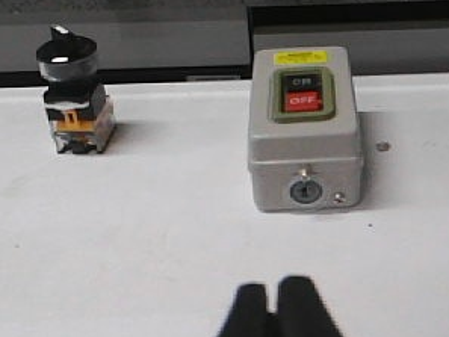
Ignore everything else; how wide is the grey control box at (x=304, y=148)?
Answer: Approx. 5.7 centimetres.
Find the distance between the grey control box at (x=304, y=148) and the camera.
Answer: Approx. 37.1 centimetres.
